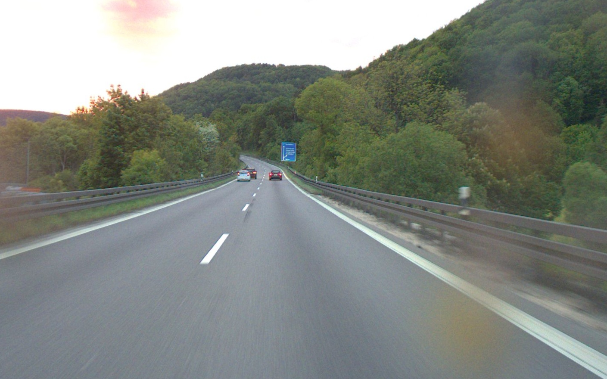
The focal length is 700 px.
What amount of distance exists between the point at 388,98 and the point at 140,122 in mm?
27946

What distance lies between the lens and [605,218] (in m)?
56.8

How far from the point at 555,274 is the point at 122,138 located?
2465 inches

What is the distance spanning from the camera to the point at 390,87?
78.1m

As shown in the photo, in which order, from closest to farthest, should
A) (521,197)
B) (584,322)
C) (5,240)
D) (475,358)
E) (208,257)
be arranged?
1. (475,358)
2. (584,322)
3. (208,257)
4. (5,240)
5. (521,197)

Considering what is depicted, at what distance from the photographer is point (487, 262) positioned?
43.7 feet

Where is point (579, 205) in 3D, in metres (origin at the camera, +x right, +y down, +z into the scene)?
(22.56, 1.22, 57.54)

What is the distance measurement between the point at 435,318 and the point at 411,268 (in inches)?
167

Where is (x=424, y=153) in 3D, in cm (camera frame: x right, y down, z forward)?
(1067, -301, 6141)

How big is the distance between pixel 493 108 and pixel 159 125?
114 ft

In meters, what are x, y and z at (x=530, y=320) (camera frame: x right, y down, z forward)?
(2.54, 1.40, 7.86)

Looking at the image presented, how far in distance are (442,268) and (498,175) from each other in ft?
192

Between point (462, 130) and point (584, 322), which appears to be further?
point (462, 130)

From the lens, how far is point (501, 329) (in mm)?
7332

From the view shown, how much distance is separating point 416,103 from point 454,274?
64656 mm

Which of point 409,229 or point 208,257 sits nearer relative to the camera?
point 208,257

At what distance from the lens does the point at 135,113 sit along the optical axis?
7068 centimetres

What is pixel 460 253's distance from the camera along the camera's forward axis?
14.7m

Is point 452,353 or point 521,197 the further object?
point 521,197

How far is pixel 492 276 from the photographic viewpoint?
11.3m

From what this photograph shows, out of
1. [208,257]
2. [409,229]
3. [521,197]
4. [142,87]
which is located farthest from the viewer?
[142,87]

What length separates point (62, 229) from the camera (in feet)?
61.3

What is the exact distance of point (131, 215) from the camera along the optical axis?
82.8 ft
